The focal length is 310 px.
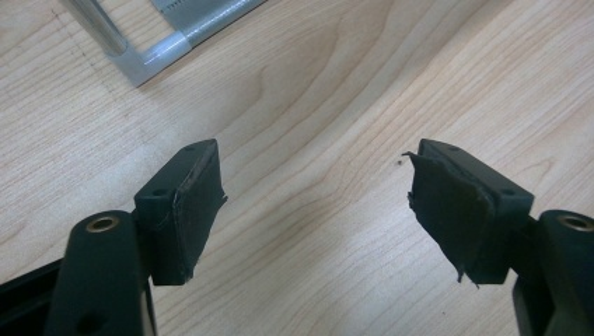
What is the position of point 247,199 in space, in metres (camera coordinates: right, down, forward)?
(-0.024, 0.015, 0.149)

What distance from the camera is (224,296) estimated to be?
14.0cm

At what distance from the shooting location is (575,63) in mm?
178

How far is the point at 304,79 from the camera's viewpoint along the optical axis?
6.42 inches

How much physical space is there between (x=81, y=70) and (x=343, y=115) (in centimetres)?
13.7

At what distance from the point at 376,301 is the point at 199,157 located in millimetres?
107

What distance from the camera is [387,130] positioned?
161 mm

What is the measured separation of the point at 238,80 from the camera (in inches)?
6.30

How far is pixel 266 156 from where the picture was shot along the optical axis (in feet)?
0.50

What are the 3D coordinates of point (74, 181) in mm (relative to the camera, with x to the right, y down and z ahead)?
(-106, 6, 144)

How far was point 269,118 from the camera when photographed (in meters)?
0.16

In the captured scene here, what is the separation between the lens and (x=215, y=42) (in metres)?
0.16

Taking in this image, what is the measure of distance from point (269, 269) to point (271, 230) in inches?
0.72

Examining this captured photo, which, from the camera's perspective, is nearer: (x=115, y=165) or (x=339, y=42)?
(x=115, y=165)

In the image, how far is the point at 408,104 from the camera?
165 millimetres

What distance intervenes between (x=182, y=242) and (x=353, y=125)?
10.9 cm

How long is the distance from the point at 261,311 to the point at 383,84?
0.13 metres

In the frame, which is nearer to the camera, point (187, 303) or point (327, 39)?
point (187, 303)

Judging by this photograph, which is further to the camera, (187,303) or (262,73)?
(262,73)

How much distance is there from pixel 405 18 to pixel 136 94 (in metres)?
0.15

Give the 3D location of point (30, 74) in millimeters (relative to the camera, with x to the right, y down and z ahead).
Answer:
(-135, -47, 152)
